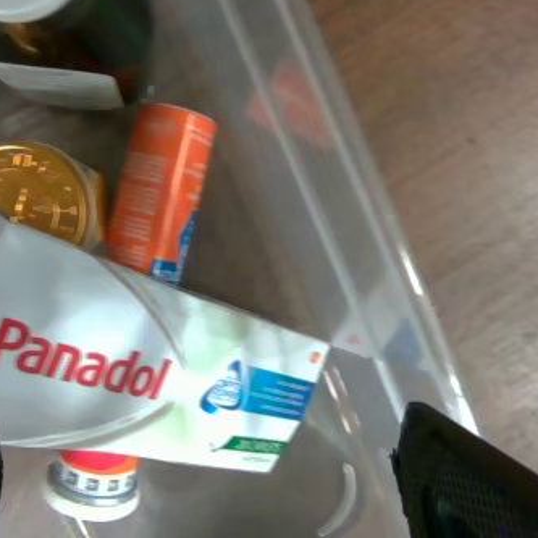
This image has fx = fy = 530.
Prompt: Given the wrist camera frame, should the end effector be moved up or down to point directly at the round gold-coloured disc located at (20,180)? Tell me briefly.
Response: Go up.

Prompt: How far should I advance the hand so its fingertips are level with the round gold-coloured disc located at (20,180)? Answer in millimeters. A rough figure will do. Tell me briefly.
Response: 65 mm along the approach axis.

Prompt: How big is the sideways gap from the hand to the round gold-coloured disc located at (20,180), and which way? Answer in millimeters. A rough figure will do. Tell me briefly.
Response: Maybe 49 mm to the left.

